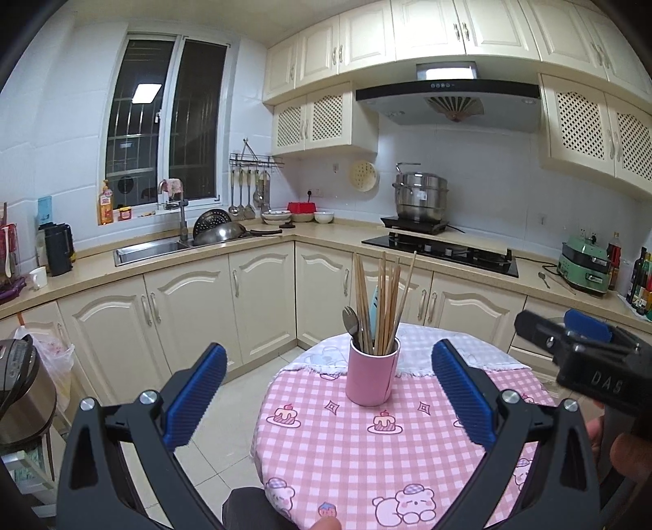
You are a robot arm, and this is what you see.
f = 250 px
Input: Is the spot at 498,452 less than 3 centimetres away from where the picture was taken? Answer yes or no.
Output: no
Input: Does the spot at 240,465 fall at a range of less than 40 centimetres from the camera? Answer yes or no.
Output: no
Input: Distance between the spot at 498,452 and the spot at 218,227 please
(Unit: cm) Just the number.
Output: 138.3
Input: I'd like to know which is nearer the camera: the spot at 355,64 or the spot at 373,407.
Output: spot at 373,407
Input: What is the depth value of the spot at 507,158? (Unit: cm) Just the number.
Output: 103.2
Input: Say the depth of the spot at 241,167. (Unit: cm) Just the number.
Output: 161.7
